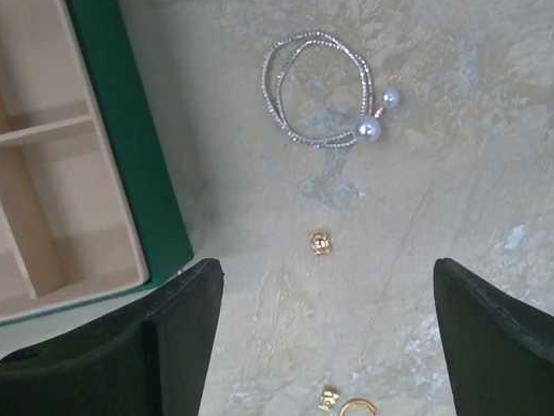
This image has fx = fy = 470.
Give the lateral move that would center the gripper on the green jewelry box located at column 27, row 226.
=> Roughly 15.6 centimeters to the left for the green jewelry box located at column 27, row 226.
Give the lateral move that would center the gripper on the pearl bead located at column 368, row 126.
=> Roughly 2.2 centimeters to the right for the pearl bead located at column 368, row 126.
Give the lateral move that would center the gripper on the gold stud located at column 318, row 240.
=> Roughly 0.6 centimeters to the left for the gold stud located at column 318, row 240.
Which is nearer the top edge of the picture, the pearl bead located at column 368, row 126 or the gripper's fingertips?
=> The pearl bead located at column 368, row 126 is nearer the top of the picture than the gripper's fingertips.
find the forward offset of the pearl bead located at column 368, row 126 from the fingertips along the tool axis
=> Something like 12.0 centimeters.
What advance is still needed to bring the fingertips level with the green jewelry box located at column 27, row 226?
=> Still 6.5 centimeters.
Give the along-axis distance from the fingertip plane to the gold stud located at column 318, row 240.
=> About 7.6 centimeters.
